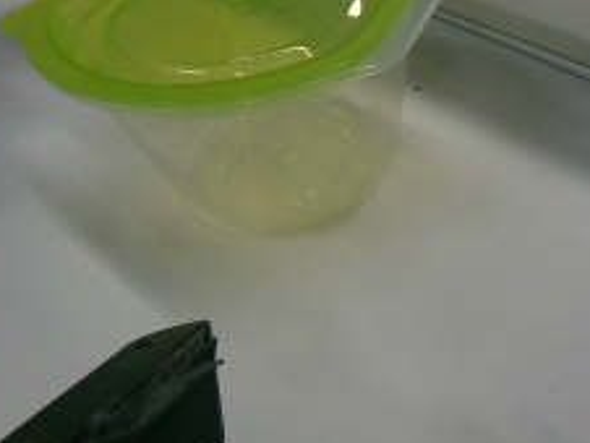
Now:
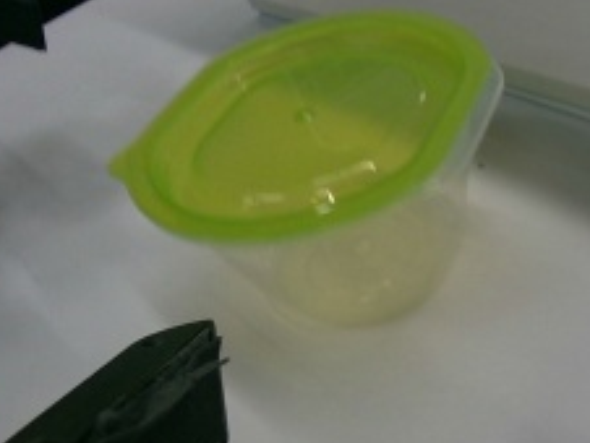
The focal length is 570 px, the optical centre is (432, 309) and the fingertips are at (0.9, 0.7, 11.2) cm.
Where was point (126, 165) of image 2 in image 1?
[22, 22]
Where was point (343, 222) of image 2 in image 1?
[267, 98]
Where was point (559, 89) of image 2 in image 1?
[497, 17]
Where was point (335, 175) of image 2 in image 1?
[262, 55]
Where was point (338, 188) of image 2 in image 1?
[264, 64]
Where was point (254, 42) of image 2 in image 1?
out of view
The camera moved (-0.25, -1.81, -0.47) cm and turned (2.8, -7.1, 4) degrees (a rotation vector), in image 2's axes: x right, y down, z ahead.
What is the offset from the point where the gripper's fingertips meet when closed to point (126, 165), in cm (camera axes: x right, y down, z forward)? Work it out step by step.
Same point in image 1: (22, 22)
Lens distortion: small
Without the rotation = (22, 22) rotated by (-2.8, 7.1, -4) degrees = (112, 100)
Disparity in y = 100 − 165 = -65 px
Pixels from centre = 100 − 309 = -209 px
Depth = (focal length × move down − pixels from centre × move ahead) ÷ disparity = (570 × (-1.81) − (-209) × (-0.47)) ÷ (-65) = (-1031.7 − 98.23) ÷ (-65) = -1129.93 ÷ (-65) = 17.4 cm
Right of the camera = (x − centre x) × depth ÷ focal length = (126 − 432) × 17.4 ÷ 570 = -9.3 cm
Down from the camera = (y − centre y) × depth ÷ focal length = (165 − 309) × 17.4 ÷ 570 = -4.4 cm
Offset = (right, down, depth) − fingertips = (-9.3, -4.4, 17.4) − (0.9, 0.7, 11.2) = (-10.2, -5.1, 6.2) cm
Between the fingers? no
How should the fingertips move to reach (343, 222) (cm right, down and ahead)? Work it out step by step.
Same point in image 1: (267, 98)
Lens distortion: small
Without the rotation = (267, 98) rotated by (-2.8, 7.1, -4) degrees = (331, 144)
Disparity in y = 144 − 222 = -78 px
Pixels from centre = 144 − 309 = -165 px
Depth = (focal length × move down − pixels from centre × move ahead) ÷ disparity = (570 × (-1.81) − (-165) × (-0.47)) ÷ (-78) = (-1031.7 − 77.55) ÷ (-78) = -1109.25 ÷ (-78) = 14.2 cm
Right of the camera = (x − centre x) × depth ÷ focal length = (343 − 432) × 14.2 ÷ 570 = -2.2 cm
Down from the camera = (y − centre y) × depth ÷ focal length = (222 − 309) × 14.2 ÷ 570 = -2.2 cm
Offset = (right, down, depth) − fingertips = (-2.2, -2.2, 14.2) − (0.9, 0.7, 11.2) = (-3.1, -2.9, 3.0) cm
Between the fingers? no
